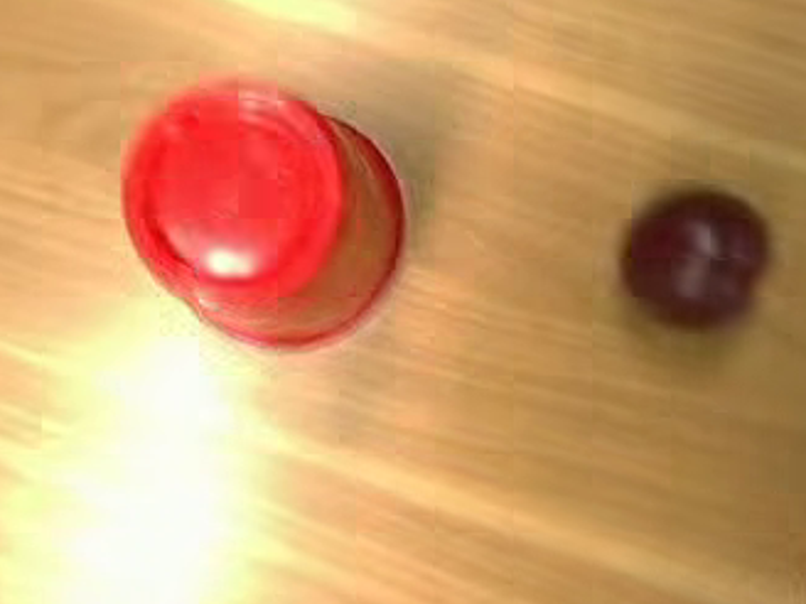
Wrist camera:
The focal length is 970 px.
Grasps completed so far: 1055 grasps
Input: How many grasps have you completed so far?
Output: I have completed 1055 grasps so far.
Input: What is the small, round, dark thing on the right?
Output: A dark purple ball-like object
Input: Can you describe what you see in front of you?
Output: I'm looking down at a light wooden surface with a visible grain. A red, cup-like object and a smaller dark, round object are resting on it. The picture is a bit blurry, and there is a bright glare at the lower left.
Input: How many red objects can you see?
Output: One
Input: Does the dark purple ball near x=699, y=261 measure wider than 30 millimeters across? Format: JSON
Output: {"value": true}
